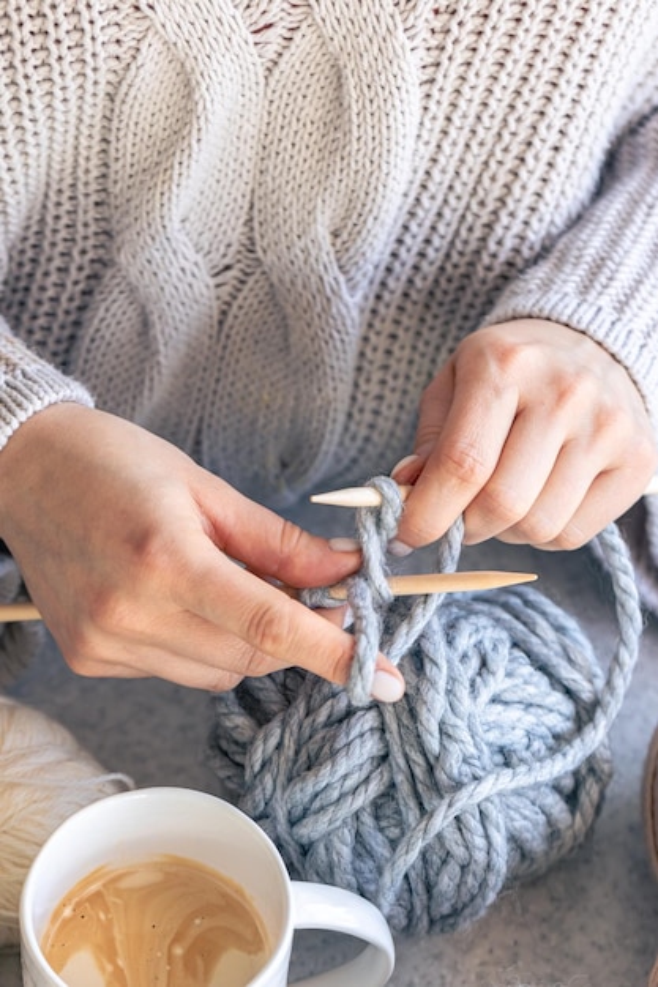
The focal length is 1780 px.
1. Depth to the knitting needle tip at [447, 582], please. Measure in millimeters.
The estimated depth of the knitting needle tip at [447, 582] from the camera is 597mm.
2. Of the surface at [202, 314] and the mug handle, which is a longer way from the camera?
Given the surface at [202, 314] and the mug handle, the farther one from the lens is the surface at [202, 314].
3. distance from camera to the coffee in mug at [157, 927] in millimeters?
The z-distance from the camera to the coffee in mug at [157, 927] is 570mm.
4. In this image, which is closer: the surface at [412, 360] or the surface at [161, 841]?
From the camera's viewpoint, the closer of the surface at [412, 360] and the surface at [161, 841] is the surface at [161, 841].
